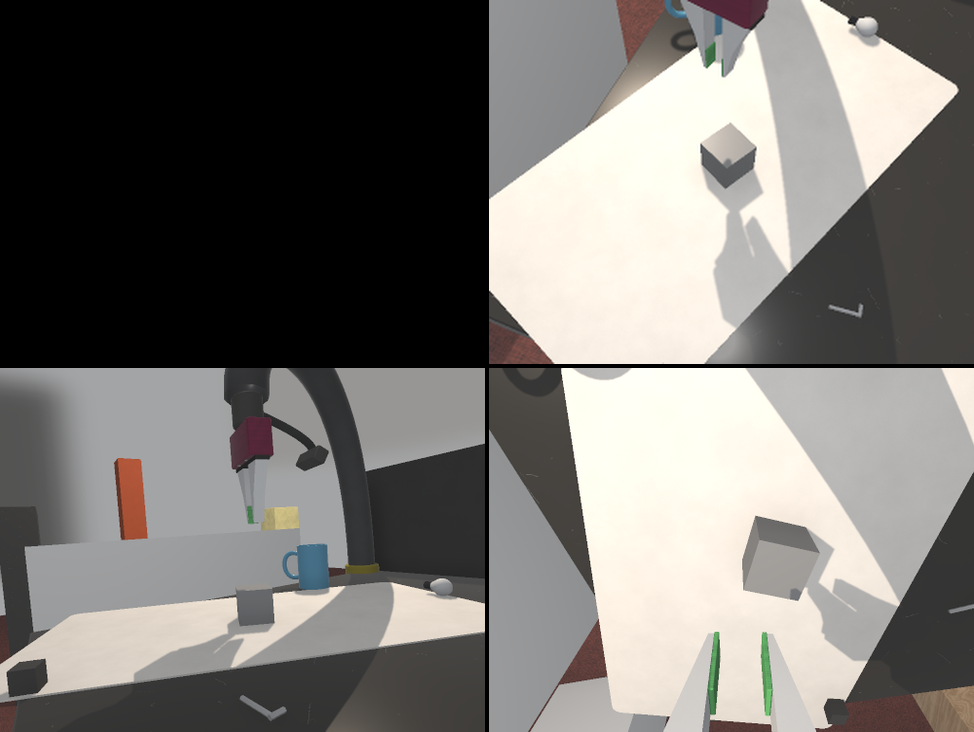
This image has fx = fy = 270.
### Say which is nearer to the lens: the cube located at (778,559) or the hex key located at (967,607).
the cube

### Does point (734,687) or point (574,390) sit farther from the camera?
point (734,687)

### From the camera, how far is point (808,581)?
~288 millimetres

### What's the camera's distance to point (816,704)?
~395 millimetres

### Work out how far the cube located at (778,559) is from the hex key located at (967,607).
~249 millimetres

